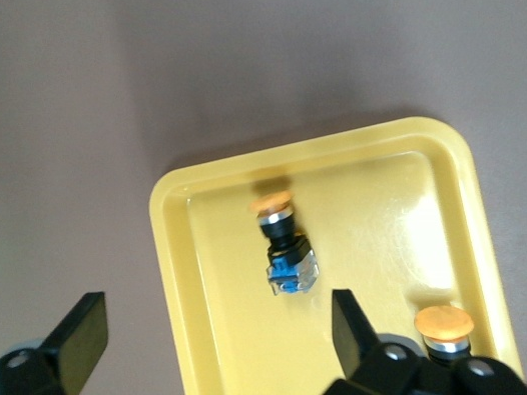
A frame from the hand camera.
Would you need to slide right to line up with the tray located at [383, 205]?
yes
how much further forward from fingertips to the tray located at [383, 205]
14.5 centimetres
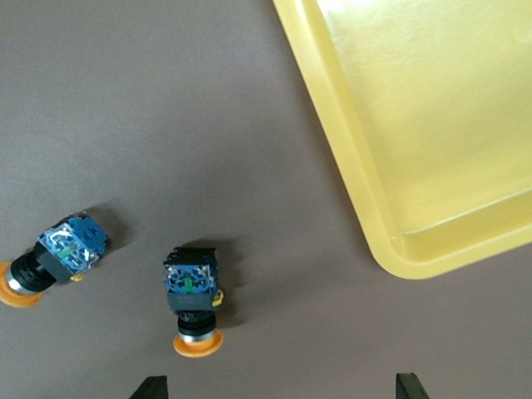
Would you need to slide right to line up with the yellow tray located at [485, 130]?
yes
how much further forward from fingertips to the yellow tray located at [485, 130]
11.1 centimetres
